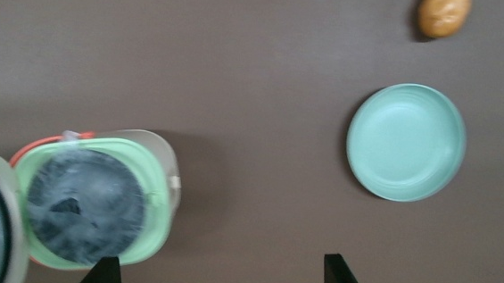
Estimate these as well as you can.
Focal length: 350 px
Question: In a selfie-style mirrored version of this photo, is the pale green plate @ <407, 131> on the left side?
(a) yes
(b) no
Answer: a

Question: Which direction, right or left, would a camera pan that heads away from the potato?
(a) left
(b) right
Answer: a

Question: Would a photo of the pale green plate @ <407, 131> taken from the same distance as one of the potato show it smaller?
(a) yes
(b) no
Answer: b

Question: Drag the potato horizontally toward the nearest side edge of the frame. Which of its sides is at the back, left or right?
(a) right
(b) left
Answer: b

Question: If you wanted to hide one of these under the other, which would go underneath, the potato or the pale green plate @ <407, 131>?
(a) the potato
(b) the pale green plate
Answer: a

